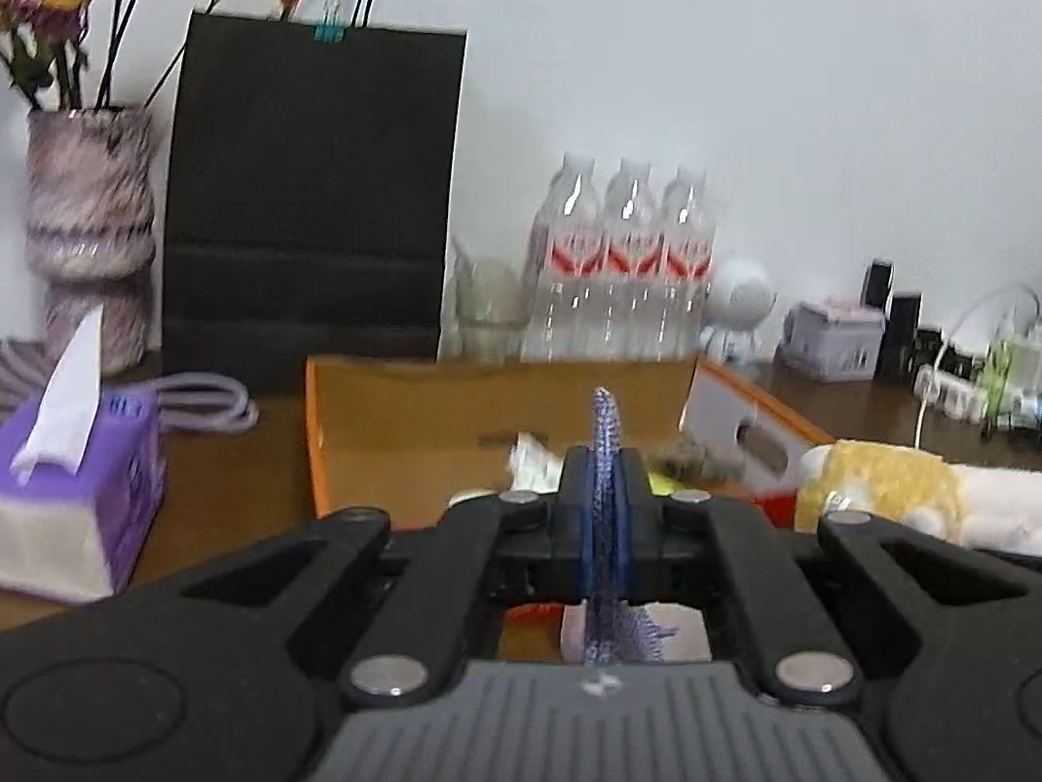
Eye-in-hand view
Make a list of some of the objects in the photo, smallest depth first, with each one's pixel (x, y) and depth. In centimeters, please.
marbled ceramic vase: [90, 228]; 51.0 cm
black paper bag: [311, 167]; 57.7 cm
clear plastic water bottle: [565, 249]; 73.0 cm
clear glass cup: [493, 304]; 74.4 cm
clear plastic water bottle: [631, 227]; 76.0 cm
clear plastic water bottle: [688, 227]; 78.3 cm

